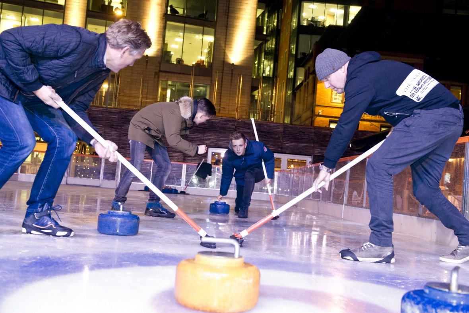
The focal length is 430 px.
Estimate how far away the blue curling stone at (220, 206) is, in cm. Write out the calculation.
Edges: (209, 206), (229, 208)
Physical size ≈ 30.2 cm
Apparent size = √((229 − 209)² + (208 − 206)²) = 20 px
Distance = focal length × physical size / apparent size = 430 × 30.2 / 20 = 649.3 cm
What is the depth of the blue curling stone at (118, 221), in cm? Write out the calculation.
Edges: (97, 222), (139, 224)
Physical size ≈ 30.1 cm
Apparent size = √((139 − 97)² + (224 − 222)²) = 42 px
Distance = focal length × physical size / apparent size = 430 × 30.1 / 42 = 308.2 cm
